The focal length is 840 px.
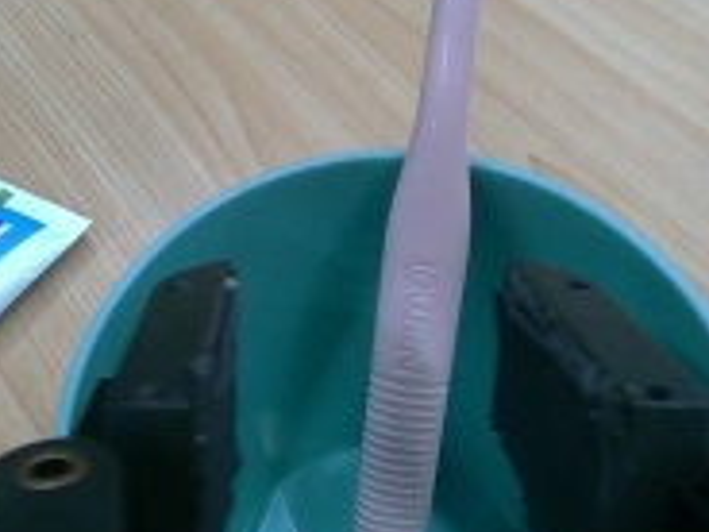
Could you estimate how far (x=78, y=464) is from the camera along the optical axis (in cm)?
7.0

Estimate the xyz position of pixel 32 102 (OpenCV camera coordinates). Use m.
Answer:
(-0.108, -0.055, 0.274)

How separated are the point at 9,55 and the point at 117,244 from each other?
0.097 meters

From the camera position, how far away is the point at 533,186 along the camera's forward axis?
4.74 inches

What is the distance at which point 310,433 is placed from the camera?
185 millimetres

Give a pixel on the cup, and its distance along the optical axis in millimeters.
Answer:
(618, 233), 104 millimeters

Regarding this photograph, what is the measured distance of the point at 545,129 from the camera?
261mm

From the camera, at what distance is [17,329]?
0.738 feet

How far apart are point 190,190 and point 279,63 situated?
2.32 inches

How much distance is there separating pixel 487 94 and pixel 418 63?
2.6cm

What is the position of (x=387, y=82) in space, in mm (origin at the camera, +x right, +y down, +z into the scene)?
(10, -59, 274)

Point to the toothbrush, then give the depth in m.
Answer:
[433,167], 0.117 m

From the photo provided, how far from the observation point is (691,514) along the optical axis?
7.6 cm

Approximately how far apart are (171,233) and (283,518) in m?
0.103

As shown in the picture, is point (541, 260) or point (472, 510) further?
point (472, 510)

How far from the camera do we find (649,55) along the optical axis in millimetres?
278

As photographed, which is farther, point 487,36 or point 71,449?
point 487,36

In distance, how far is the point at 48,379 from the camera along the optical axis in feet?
0.711

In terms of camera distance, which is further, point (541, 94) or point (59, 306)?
point (541, 94)
